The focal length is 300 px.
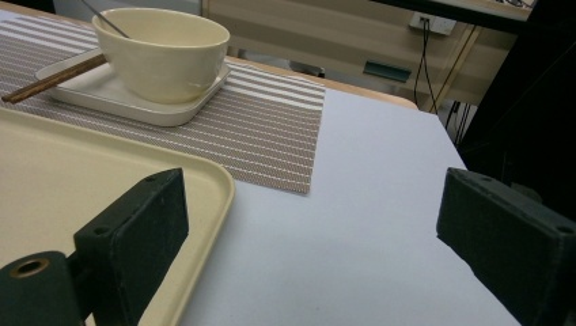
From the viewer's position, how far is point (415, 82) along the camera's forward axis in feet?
4.461

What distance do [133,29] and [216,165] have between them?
20.2 cm

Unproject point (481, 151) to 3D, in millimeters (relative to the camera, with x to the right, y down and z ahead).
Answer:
(746, -43, 1127)

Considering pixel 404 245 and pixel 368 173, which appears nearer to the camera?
pixel 404 245

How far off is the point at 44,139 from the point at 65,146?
0.017 meters

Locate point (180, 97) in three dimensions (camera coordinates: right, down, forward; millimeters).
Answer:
(-102, -62, 281)

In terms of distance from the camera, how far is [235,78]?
14.84 inches

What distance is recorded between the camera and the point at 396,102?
477mm

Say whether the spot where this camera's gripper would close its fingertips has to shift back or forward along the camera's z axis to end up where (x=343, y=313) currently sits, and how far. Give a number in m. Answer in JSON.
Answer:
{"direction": "forward", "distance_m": 0.043}

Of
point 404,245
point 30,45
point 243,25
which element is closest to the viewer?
point 404,245

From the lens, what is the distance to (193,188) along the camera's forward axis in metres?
0.205

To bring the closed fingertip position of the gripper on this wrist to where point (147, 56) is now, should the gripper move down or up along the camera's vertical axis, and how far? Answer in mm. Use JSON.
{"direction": "up", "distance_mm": 93}

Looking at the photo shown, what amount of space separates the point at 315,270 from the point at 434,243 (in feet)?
0.307

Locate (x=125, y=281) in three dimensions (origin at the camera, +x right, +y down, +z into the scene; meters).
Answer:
(-0.035, 0.026, 0.064)

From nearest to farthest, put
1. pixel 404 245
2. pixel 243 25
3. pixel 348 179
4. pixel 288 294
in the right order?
pixel 288 294, pixel 404 245, pixel 348 179, pixel 243 25

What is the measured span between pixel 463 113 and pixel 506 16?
629 mm

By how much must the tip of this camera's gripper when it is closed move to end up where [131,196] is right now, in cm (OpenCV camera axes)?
(-5.0, 0.2, -3.4)

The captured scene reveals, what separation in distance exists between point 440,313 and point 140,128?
0.845 feet

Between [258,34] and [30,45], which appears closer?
[30,45]

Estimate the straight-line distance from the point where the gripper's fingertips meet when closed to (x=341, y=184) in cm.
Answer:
13.8

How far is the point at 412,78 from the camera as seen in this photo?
1.351 m

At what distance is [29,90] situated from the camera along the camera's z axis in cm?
23.3

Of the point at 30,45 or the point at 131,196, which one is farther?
the point at 30,45

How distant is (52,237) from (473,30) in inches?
58.40

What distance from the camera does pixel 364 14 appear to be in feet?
4.082

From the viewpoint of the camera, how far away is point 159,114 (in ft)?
0.820

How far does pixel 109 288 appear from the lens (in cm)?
6.2
